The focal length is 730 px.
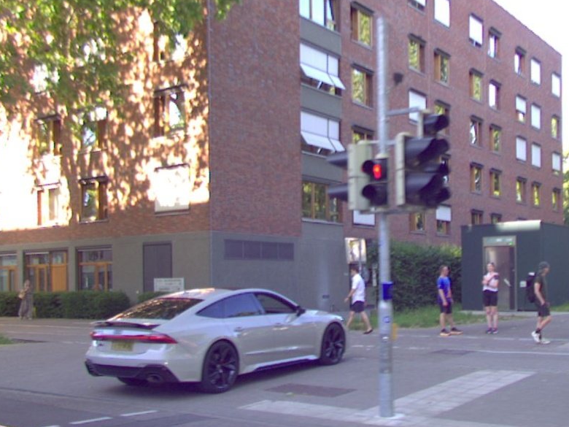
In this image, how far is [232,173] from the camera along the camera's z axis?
29472mm

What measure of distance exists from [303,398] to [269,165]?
21979 millimetres

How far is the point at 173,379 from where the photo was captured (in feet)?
31.4

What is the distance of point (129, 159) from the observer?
103 feet

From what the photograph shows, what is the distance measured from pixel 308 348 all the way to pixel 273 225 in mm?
19361

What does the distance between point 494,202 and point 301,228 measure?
22.6m

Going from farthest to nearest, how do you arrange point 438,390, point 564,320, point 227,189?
point 227,189
point 564,320
point 438,390

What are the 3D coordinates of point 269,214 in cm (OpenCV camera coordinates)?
(-59, 5, 3112)

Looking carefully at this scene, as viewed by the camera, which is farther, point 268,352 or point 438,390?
point 268,352

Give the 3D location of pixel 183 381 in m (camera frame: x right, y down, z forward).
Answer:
(-1.35, 2.18, 9.70)

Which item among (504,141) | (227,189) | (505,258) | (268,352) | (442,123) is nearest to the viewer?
(442,123)

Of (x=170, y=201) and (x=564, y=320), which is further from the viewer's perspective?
(x=170, y=201)

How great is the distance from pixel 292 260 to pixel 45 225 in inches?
466

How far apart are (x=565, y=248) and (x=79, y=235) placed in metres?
20.7

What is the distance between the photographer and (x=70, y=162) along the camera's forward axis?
33.9 meters

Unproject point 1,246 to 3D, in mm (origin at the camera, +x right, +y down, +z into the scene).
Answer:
(-13922, 1636, 37069)

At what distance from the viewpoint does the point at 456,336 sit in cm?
1757

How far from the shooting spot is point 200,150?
28.7 metres

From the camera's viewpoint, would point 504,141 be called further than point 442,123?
Yes

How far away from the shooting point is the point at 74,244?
33.4 meters

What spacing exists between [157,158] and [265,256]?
583 centimetres

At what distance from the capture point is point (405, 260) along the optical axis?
23.7m

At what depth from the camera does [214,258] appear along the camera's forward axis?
28.4 m
